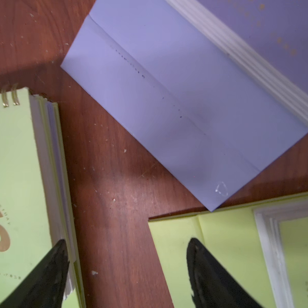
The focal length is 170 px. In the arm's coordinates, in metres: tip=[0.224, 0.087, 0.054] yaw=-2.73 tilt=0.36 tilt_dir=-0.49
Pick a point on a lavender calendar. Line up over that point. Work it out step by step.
Lavender calendar: at (184, 102)
Going straight down, the gripper lands at: (144, 208)
Error right in the image ≈ 0.026 m
Error up in the image ≈ 0.078 m
Image right, in the arm's axes = (cos(yaw), sin(yaw)) = (cos(-2.73), sin(-2.73)) = (-0.916, -0.400)
Image up, in the arm's axes = (-sin(yaw), cos(yaw)) = (0.400, -0.916)
Move = error right × image right + error up × image up = 0.026 × (-0.916, -0.400) + 0.078 × (0.400, -0.916) = (0.007, -0.082) m
Goal = tip + move = (0.224, 0.087) + (0.007, -0.082) = (0.231, 0.005) m
Length of the move = √(0.007² + (-0.082)²) = 0.082 m
Already lined up (within 0.02 m)? 0.082 ≥ 0.02, so no
